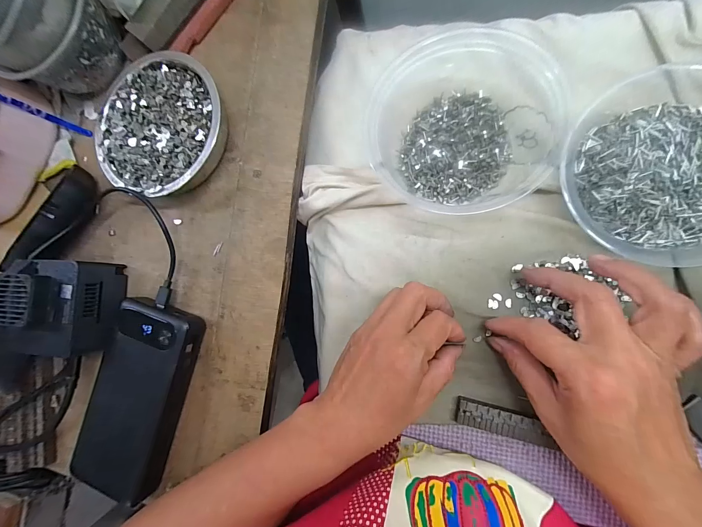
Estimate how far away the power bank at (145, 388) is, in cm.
26.1
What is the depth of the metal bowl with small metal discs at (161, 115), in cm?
27.1
